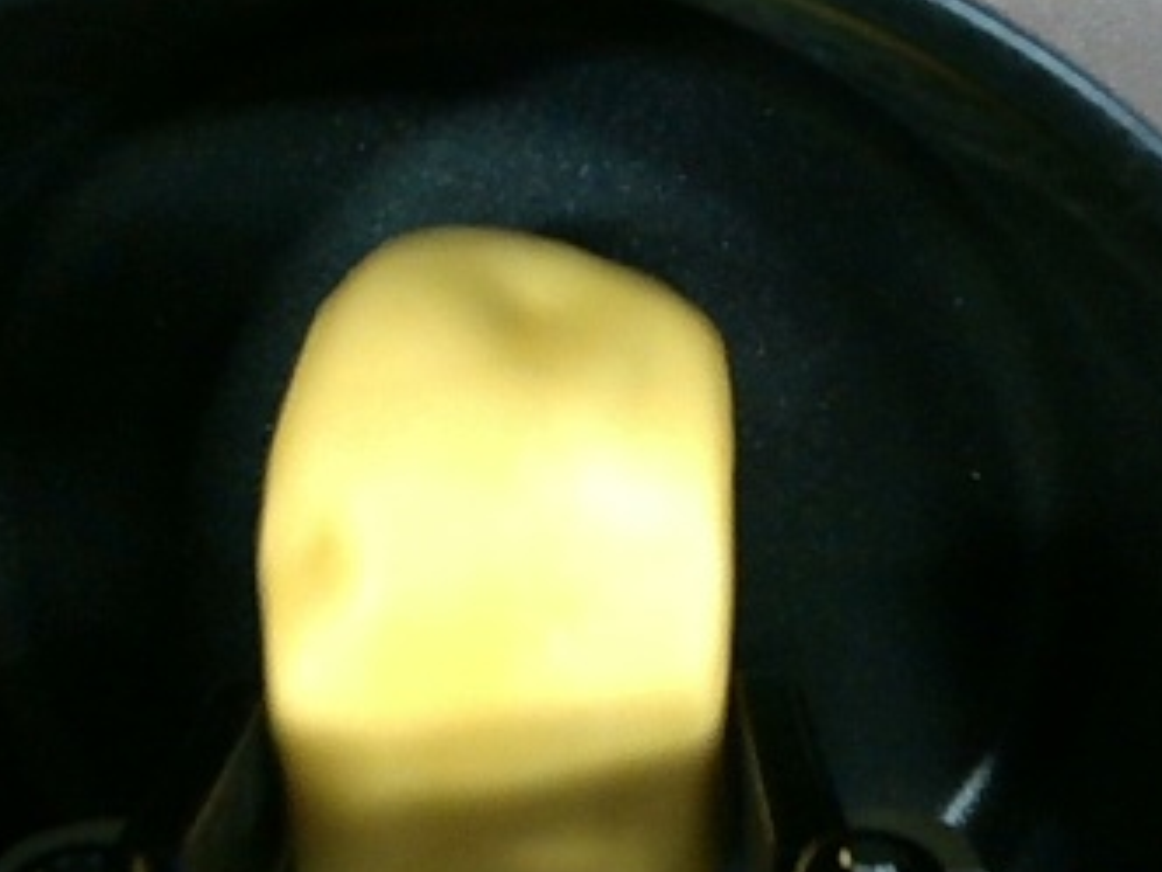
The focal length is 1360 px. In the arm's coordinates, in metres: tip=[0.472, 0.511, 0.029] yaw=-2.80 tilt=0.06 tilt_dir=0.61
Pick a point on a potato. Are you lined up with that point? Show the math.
Potato: pixel (498, 628)
Spot straight below the gripper: (506, 740)
Gap right in the picture ≈ 0.003 m
Gap up in the picture ≈ 0.027 m
Picture right, in the arm's axes = (cos(yaw), sin(yaw)) = (cos(-2.80), sin(-2.80)) = (-0.942, -0.335)
Picture up, in the arm's axes = (-sin(yaw), cos(yaw)) = (0.335, -0.942)
Move = gap right * picture right + gap up * picture up = 0.003 * (-0.942, -0.335) + 0.027 * (0.335, -0.942) = (0.006, -0.026) m
New position = tip + move = (0.472, 0.511) + (0.006, -0.026) = (0.478, 0.485) m
Length of the move = sqrt(0.006^2 + (-0.026)^2) = 0.027 m
Lined up (within 0.02 m)? 0.027 >= 0.02, so no
